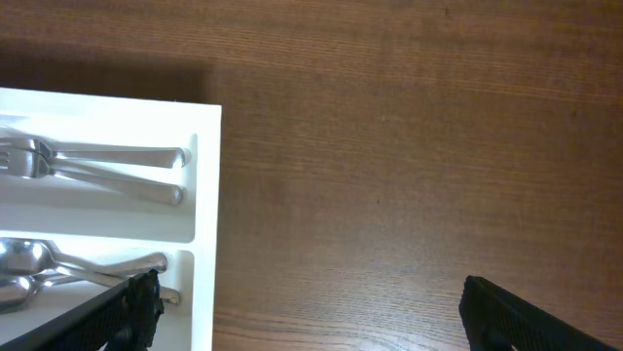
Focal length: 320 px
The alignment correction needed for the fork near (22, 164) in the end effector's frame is 27.5cm left and 4.5cm down.
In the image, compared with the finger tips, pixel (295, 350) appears lower.
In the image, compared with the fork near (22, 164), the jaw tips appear lower.
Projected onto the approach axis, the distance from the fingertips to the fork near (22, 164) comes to 20.3cm.
